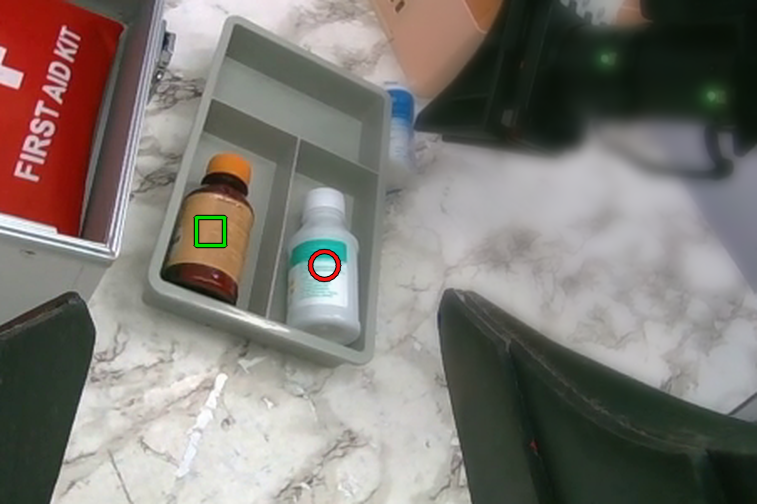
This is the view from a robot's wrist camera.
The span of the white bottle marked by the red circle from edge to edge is 4.3 centimeters.
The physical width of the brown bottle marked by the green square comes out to 4.3 centimeters.
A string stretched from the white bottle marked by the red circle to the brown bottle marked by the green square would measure 7.5 centimeters.
